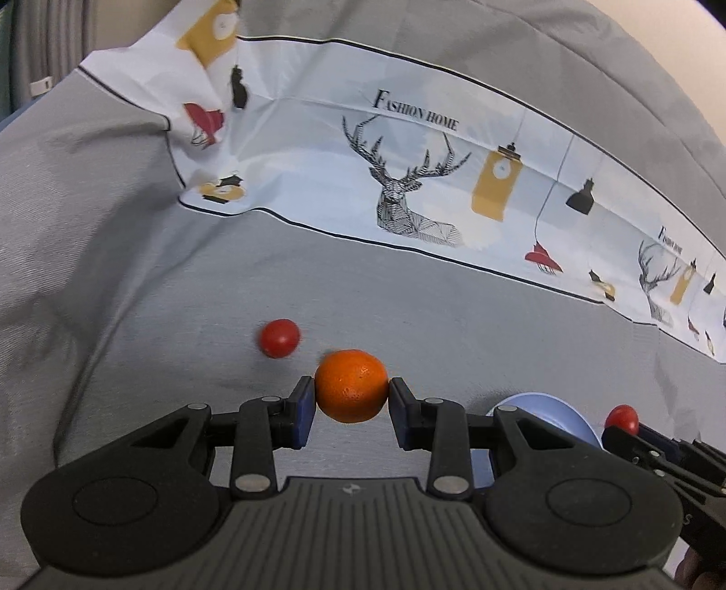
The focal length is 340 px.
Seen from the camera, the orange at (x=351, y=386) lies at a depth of 14.3 cm.
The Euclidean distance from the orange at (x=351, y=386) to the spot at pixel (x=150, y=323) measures 21.5 cm.
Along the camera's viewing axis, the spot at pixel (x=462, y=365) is 32.5 cm out.
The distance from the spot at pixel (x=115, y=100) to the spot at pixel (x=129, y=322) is 20.4 cm.
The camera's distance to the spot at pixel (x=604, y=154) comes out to 41.0 cm.
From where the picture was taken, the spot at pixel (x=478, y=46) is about 33.6 cm away.
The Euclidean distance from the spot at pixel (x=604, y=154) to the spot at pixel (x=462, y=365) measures 44.9 cm.
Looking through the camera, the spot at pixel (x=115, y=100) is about 20.1 cm away.
